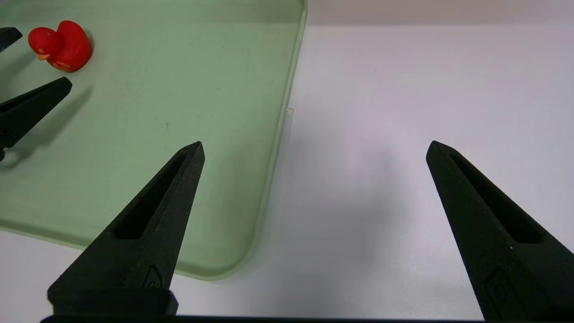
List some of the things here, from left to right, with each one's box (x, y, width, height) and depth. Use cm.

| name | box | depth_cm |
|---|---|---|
| green tray | [0, 0, 306, 280] | 27.8 |
| red rubber duck | [28, 21, 64, 51] | 28.6 |

